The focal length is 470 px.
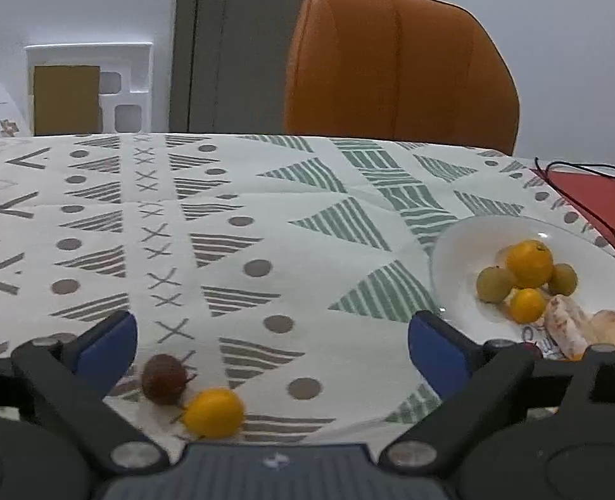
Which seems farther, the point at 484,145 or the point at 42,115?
the point at 42,115

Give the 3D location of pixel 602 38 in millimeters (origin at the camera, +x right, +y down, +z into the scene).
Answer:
(692, -461, 849)

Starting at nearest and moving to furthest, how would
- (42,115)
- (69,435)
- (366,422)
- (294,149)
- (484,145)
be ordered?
1. (69,435)
2. (366,422)
3. (294,149)
4. (484,145)
5. (42,115)

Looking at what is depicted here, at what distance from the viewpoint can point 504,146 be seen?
31.78 inches

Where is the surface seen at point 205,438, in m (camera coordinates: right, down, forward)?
(-0.047, 0.091, 0.209)

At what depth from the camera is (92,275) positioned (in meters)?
0.275

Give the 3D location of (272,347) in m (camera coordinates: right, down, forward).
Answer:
(-0.019, 0.055, 0.261)

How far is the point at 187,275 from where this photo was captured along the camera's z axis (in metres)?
0.292

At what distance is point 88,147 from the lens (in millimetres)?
409

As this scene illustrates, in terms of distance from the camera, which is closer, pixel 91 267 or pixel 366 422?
pixel 366 422

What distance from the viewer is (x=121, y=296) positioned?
0.267m

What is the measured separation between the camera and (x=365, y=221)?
1.240 feet

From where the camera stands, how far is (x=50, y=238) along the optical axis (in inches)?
11.61

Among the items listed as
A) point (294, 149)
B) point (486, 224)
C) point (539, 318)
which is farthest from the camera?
point (294, 149)

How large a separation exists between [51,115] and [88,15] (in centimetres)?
37.4

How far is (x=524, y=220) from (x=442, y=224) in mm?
73

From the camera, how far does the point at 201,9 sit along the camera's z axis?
55.66 inches

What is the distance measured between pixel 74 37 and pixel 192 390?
5.071 feet

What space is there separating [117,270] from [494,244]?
0.903ft

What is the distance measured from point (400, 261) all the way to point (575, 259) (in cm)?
15.1

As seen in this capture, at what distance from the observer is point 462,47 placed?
2.523ft

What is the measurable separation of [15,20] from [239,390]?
1609mm

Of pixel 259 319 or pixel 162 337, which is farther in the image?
pixel 259 319
